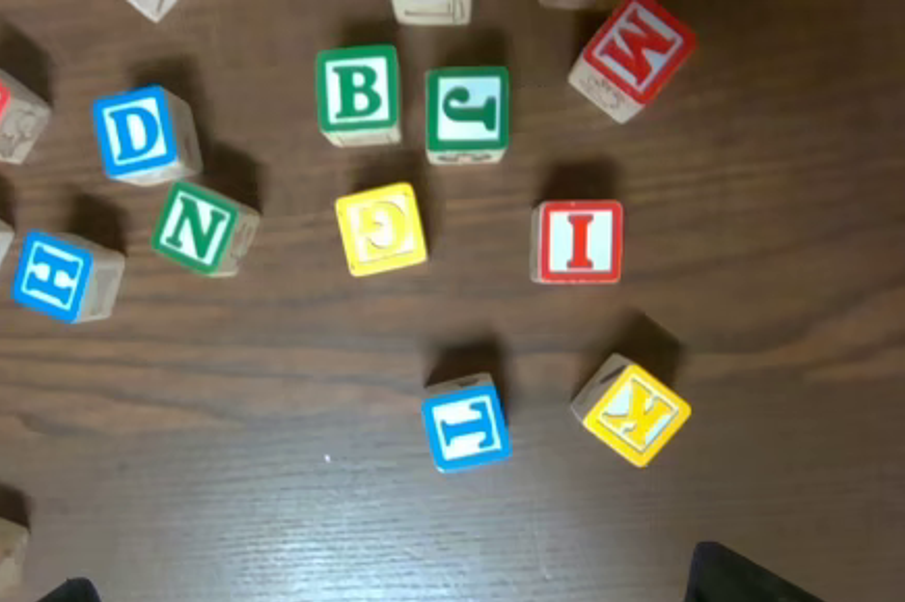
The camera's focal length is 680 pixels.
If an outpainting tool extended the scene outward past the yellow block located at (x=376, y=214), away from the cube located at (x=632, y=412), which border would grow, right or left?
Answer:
left
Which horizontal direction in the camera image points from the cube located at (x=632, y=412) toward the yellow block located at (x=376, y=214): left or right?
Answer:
left
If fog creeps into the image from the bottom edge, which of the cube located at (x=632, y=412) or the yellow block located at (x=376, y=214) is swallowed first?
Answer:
the cube
